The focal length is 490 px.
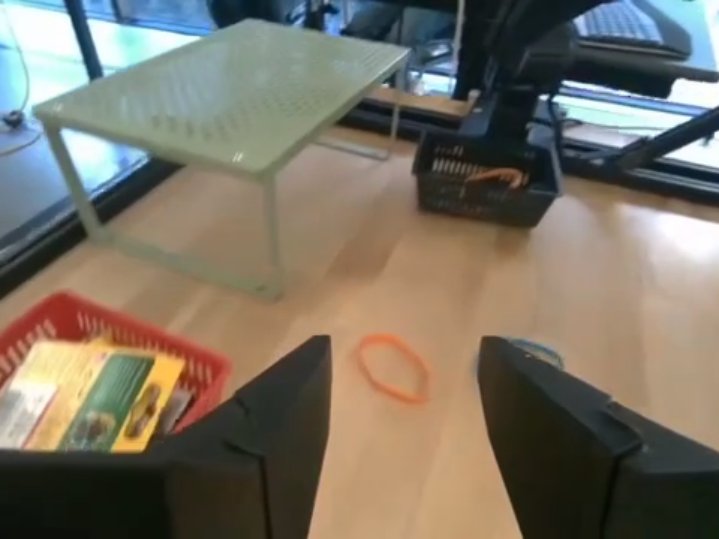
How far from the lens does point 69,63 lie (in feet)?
9.804

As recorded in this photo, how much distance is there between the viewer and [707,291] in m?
0.469

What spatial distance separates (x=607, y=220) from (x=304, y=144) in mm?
371

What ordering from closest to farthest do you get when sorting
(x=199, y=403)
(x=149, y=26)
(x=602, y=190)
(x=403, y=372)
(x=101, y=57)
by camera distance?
(x=199, y=403)
(x=403, y=372)
(x=602, y=190)
(x=101, y=57)
(x=149, y=26)

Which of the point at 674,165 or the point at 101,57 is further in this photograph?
the point at 101,57

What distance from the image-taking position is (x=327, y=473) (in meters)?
0.311

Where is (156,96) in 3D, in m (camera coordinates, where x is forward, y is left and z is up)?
(0.416, 0.175, 0.149)

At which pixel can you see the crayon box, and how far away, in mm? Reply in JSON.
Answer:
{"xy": [86, 393], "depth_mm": 283}

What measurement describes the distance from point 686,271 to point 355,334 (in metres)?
0.351

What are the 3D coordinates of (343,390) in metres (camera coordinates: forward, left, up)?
(0.361, 0.012, -0.090)

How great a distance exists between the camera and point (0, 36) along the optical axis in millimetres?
3290

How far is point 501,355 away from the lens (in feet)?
0.306

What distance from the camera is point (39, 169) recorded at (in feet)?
7.202

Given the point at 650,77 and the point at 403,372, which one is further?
the point at 650,77

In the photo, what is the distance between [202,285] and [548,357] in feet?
1.003

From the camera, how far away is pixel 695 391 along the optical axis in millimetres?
375

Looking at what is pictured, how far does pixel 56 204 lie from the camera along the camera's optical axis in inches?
78.47

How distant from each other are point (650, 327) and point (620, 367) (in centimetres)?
6.5
